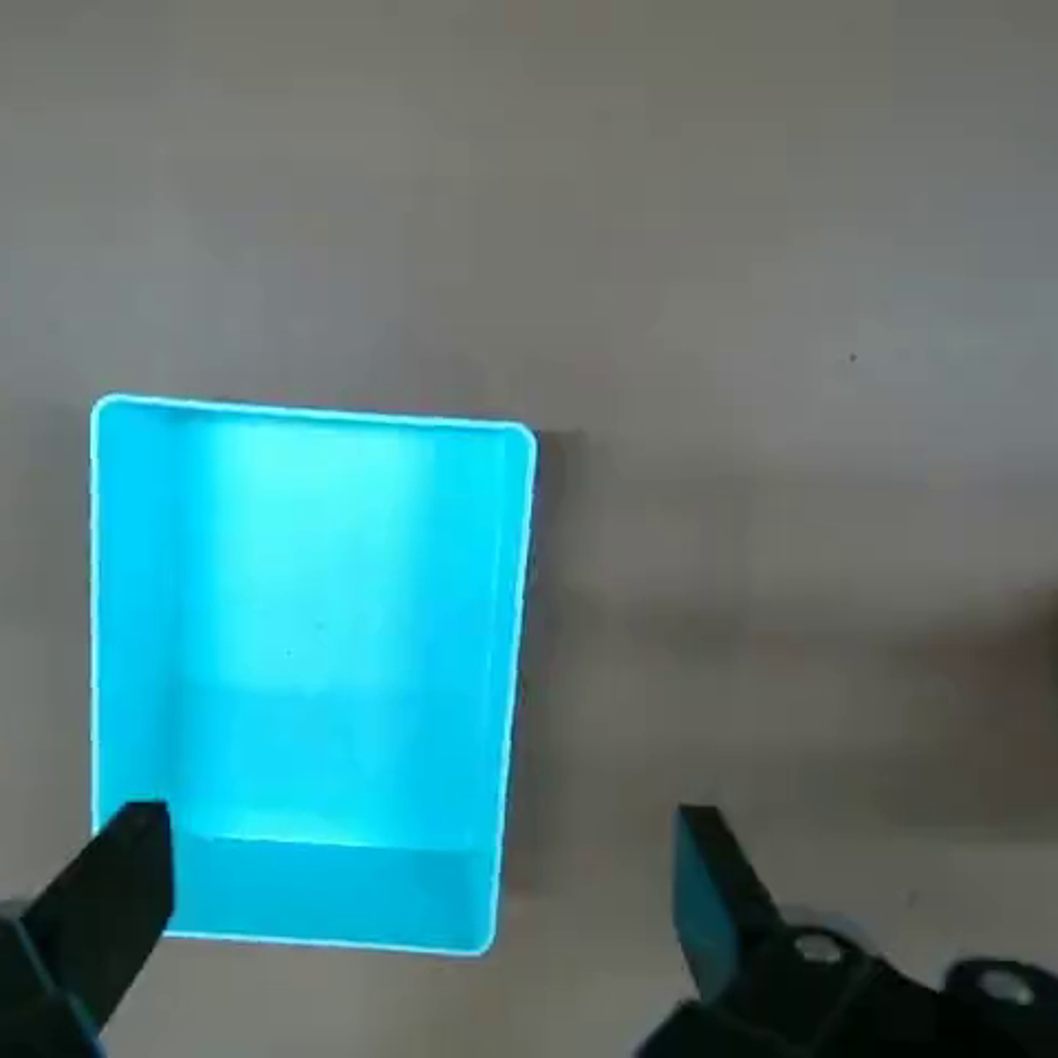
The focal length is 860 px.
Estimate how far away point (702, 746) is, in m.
0.600
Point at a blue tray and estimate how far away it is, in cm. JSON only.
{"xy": [309, 571], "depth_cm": 57.8}
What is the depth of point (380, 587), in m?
0.580
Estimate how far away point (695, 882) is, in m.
0.123
